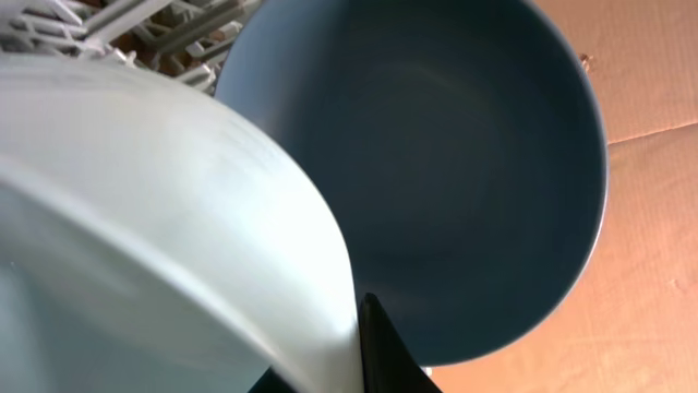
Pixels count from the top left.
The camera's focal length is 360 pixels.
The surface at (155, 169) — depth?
around 0.069 m
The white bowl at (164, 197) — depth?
around 0.066 m
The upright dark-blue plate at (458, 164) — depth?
around 0.188 m
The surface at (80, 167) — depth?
around 0.064 m
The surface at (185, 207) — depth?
around 0.067 m
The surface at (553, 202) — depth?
around 0.151 m
